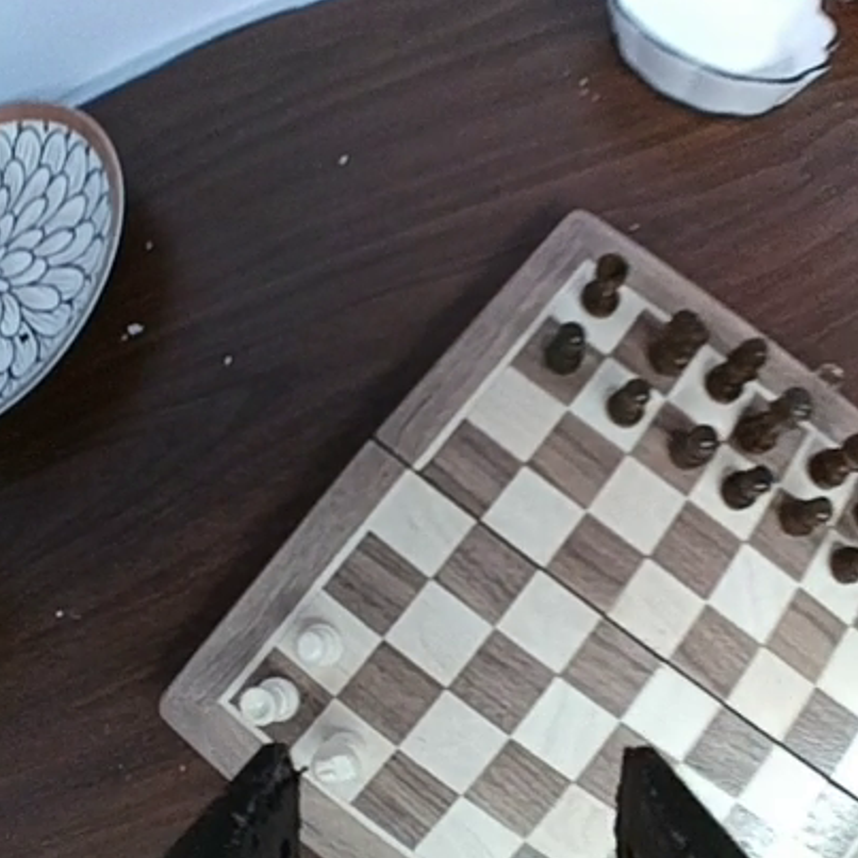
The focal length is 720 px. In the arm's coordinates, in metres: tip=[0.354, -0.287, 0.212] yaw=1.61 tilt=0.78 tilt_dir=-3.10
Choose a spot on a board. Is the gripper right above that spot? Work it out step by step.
Board: pixel (552, 601)
Going straight down, the gripper lands at: (459, 712)
Gap right in the image ≈ 0.036 m
Gap up in the image ≈ 0.043 m
Image right, in the arm's axes = (cos(yaw), sin(yaw)) = (cos(1.61), sin(1.61)) = (-0.039, 0.999)
Image up, in the arm's axes = (-sin(yaw), cos(yaw)) = (-0.999, -0.039)
Move = gap right × image right + gap up × image up = 0.036 × (-0.039, 0.999) + 0.043 × (-0.999, -0.039) = (-0.044, 0.034) m
Goal = tip + move = (0.354, -0.287) + (-0.044, 0.034) = (0.310, -0.253) m
Distance to move = √((-0.044)² + 0.034²) = 0.056 m
Lined up (within 0.02 m)? 0.056 ≥ 0.02, so no
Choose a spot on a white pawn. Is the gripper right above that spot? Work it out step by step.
White pawn: pixel (269, 703)
Going straight down, the gripper lands at: (459, 712)
Gap right in the image ≈ -0.067 m
Gap up in the image ≈ 0.003 m
Image right, in the arm's axes = (cos(yaw), sin(yaw)) = (cos(1.61), sin(1.61)) = (-0.039, 0.999)
Image up, in the arm's axes = (-sin(yaw), cos(yaw)) = (-0.999, -0.039)
Move = gap right × image right + gap up × image up = -0.067 × (-0.039, 0.999) + 0.003 × (-0.999, -0.039) = (0.000, -0.067) m
Goal = tip + move = (0.354, -0.287) + (0.000, -0.067) = (0.354, -0.354) m
Distance to move = √(0.000² + (-0.067)²) = 0.067 m
Lined up (within 0.02 m)? 0.067 ≥ 0.02, so no
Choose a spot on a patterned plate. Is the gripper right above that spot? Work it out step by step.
Patterned plate: pixel (28, 182)
Going straight down, the gripper lands at: (459, 712)
Gap right in the image ≈ -0.248 m
Gap up in the image ≈ 0.262 m
Image right, in the arm's axes = (cos(yaw), sin(yaw)) = (cos(1.61), sin(1.61)) = (-0.039, 0.999)
Image up, in the arm's axes = (-sin(yaw), cos(yaw)) = (-0.999, -0.039)
Move = gap right × image right + gap up × image up = -0.248 × (-0.039, 0.999) + 0.262 × (-0.999, -0.039) = (-0.252, -0.258) m
Goal = tip + move = (0.354, -0.287) + (-0.252, -0.258) = (0.102, -0.545) m
Distance to move = √((-0.252)² + (-0.258)²) = 0.361 m
Lined up (within 0.02 m)? 0.361 ≥ 0.02, so no
